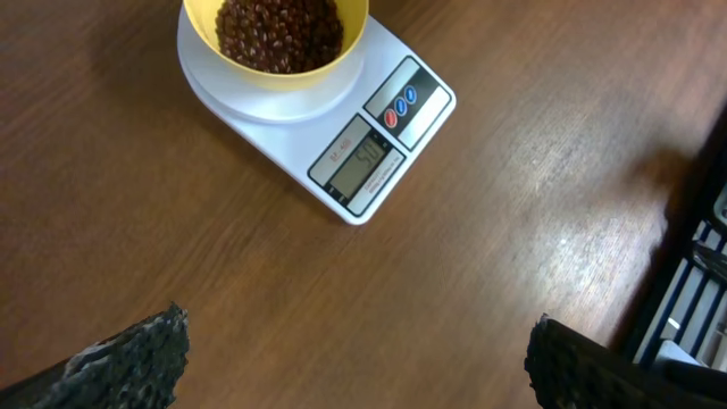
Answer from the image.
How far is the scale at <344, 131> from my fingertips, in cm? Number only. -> 22
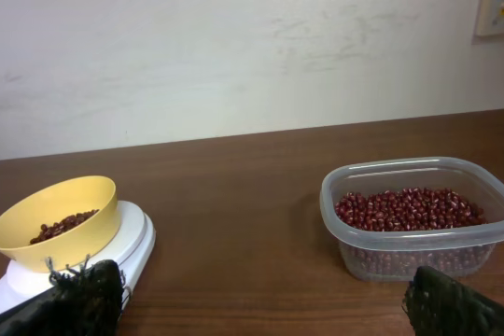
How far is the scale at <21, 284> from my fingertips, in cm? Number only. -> 33
